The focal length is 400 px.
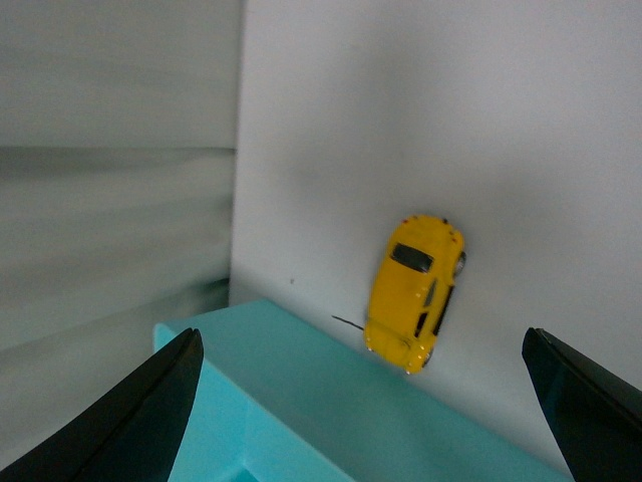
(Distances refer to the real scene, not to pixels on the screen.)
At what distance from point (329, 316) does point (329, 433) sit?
117 mm

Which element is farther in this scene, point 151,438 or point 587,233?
point 587,233

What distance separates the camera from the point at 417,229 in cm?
24.8

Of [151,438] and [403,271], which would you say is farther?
[403,271]

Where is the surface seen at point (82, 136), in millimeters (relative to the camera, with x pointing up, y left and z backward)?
(70, 150, -250)

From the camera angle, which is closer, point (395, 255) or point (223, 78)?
point (395, 255)

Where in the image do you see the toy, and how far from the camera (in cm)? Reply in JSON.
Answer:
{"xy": [413, 291], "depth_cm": 23.7}

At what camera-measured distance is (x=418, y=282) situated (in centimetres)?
23.6

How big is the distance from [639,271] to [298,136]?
240 millimetres

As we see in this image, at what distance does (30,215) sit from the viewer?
247 mm

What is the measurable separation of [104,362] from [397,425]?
0.237 m

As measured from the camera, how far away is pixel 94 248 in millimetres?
288

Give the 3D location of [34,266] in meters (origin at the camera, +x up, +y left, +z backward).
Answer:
(-0.013, 0.185, -0.257)

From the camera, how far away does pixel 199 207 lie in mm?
356

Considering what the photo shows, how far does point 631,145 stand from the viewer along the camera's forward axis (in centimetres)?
19.3

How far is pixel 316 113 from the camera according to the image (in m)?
0.308

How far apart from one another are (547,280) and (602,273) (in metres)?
0.027

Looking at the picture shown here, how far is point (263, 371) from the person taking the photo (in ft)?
0.899
